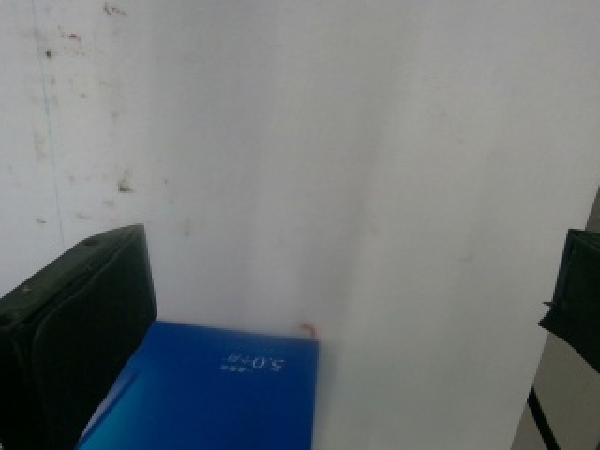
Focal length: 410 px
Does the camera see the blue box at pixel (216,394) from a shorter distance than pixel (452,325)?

Yes

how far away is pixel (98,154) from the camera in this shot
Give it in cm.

Roughly 22.7 cm

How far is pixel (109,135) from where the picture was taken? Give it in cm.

Roughly 22.2 cm

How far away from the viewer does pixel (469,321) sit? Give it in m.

Roughly 0.242 m

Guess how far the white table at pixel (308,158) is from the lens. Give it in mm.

Roughly 218 mm

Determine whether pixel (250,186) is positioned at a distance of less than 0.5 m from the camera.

Yes

